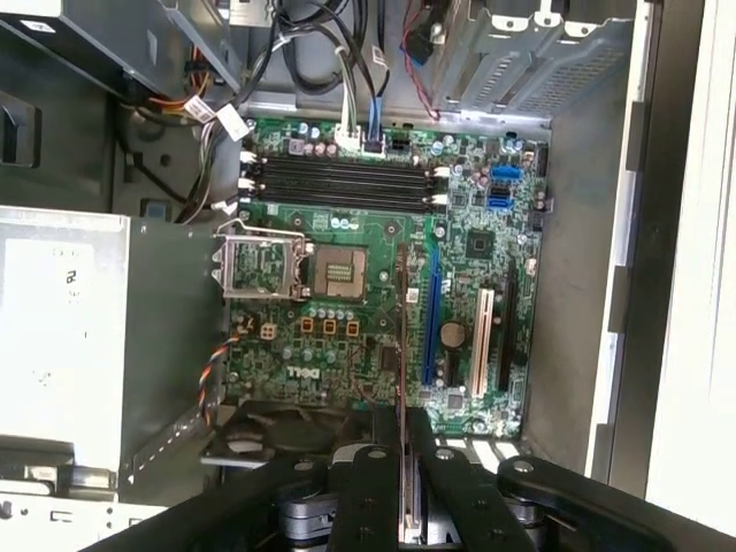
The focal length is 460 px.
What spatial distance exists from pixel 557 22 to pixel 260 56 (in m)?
0.208

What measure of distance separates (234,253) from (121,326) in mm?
131

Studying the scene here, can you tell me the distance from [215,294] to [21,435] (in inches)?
6.09

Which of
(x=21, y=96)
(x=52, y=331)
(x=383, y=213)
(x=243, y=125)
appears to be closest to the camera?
(x=52, y=331)

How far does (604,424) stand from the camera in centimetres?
21.8

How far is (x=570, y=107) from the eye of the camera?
0.331 metres

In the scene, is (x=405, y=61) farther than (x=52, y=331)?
Yes

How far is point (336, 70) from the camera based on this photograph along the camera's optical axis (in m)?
0.369

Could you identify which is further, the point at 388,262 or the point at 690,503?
the point at 690,503

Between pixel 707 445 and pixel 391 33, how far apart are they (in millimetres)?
439

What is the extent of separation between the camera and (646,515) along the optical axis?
0.087 meters

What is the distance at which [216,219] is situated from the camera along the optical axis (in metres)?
0.362

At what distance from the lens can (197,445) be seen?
11.93 inches

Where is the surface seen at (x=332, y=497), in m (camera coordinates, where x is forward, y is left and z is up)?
(0.105, 0.008, -0.050)

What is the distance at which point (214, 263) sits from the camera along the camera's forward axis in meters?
0.343

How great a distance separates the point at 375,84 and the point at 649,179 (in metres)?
0.227

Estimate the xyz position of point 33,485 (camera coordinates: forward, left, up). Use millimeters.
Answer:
(216, 161, -99)

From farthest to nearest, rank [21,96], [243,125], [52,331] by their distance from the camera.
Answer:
1. [243,125]
2. [21,96]
3. [52,331]

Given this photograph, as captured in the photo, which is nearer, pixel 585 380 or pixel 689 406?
pixel 585 380

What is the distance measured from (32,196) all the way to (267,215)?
0.502ft

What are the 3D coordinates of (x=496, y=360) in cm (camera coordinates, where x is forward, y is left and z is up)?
(36.9, -10.3, -6.5)

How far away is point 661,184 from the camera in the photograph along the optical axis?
0.208 m

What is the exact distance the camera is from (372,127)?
0.337 m
